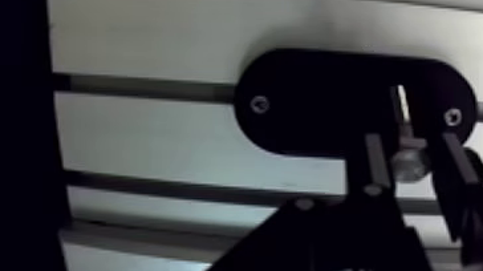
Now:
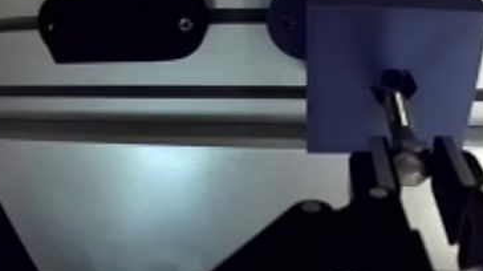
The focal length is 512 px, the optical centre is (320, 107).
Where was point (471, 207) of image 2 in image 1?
on the gripper
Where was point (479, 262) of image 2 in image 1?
on the gripper
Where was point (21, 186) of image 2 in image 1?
out of view
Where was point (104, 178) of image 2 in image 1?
out of view
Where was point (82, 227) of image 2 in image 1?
out of view
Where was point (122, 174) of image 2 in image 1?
out of view
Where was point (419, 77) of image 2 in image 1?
out of view
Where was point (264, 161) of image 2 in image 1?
out of view
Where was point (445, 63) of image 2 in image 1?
out of view
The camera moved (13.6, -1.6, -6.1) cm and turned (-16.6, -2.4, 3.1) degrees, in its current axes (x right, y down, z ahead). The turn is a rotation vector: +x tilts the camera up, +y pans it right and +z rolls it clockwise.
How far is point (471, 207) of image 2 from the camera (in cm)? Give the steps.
Match in image 1: it moves with the camera, so can't triangulate
Depth by eye ≈ 13.2 cm
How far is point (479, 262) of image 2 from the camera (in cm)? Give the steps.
Match in image 1: it moves with the camera, so can't triangulate
Depth by eye ≈ 12.2 cm
